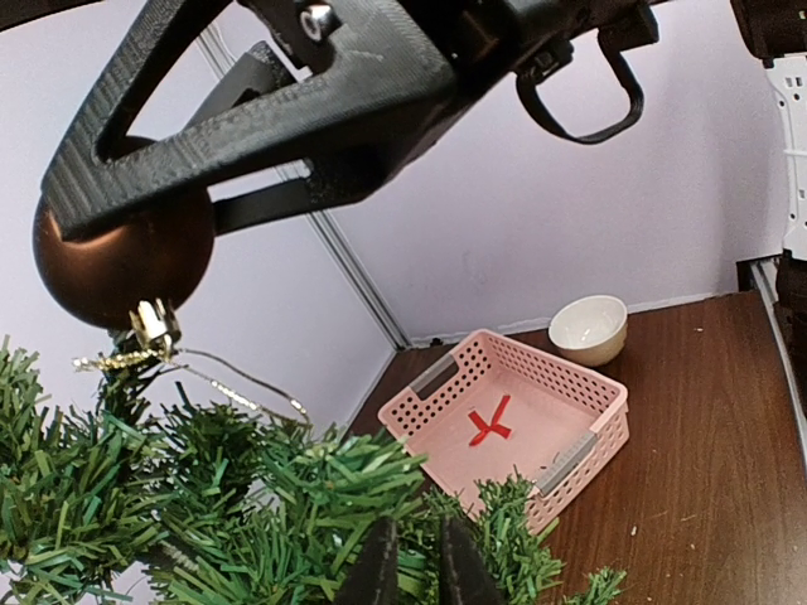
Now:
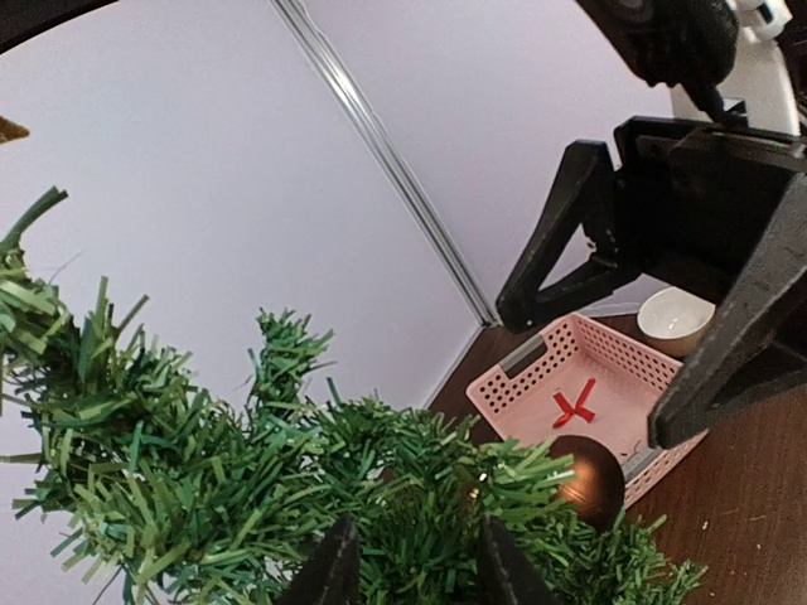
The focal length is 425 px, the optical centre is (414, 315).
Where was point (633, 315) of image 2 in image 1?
[545, 330]
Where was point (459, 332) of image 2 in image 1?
[372, 357]
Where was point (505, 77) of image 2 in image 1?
hidden
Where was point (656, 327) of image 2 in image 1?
[568, 339]
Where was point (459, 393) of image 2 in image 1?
[373, 419]
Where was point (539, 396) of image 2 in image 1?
[453, 416]
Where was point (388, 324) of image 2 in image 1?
[299, 351]
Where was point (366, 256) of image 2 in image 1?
[274, 283]
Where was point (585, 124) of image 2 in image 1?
[490, 141]
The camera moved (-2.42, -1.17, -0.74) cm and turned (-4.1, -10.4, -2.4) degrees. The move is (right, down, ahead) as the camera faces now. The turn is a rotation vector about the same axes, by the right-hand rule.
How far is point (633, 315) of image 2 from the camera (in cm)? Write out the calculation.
Same point in image 1: (545, 330)
Lens distortion: too large to triangulate
Estimated depth: about 65.9 cm
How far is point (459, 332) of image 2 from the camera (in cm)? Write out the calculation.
Same point in image 1: (372, 357)
Lens distortion: small
With the camera's turn undone = (372, 357) rotated by (4.1, 10.4, 2.4) degrees = (448, 326)
Disparity in x = 448 - 459 = -11 px
Pixels from centre = 448 - 414 = 34 px
Depth = (focal length * move right - pixels from centre * move ahead) / disparity = (425 * (-2.42) - 34 * (-0.74)) / (-11) = (-1028.5 - (-25.16)) / (-11) = -1003.34 / (-11) = 91.2 cm
